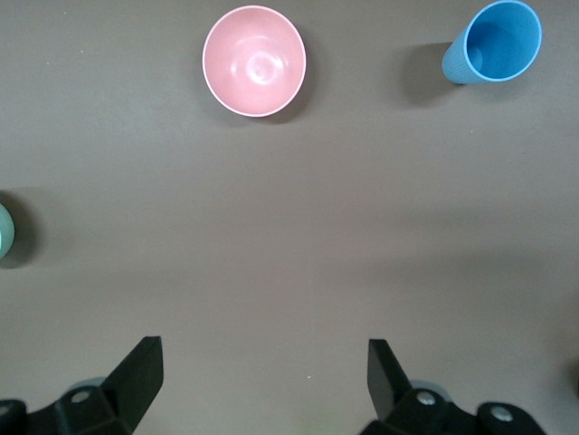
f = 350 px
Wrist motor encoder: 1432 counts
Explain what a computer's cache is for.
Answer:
It keeps frequently used data close at hand so that it can be fetched faster.
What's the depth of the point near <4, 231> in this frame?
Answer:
The point near <4, 231> sits about 54.1cm away.
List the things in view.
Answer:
Pink bowl, blue cup, partly visible mint-green object, black gripper fingers, grey surface
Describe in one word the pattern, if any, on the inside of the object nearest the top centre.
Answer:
Plain
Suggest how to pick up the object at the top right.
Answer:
Grip the blue cup gently by its side so that it doesn't slip or get squashed.
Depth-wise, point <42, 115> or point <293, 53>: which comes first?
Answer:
It's point <293, 53>.
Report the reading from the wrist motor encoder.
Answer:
1432 counts
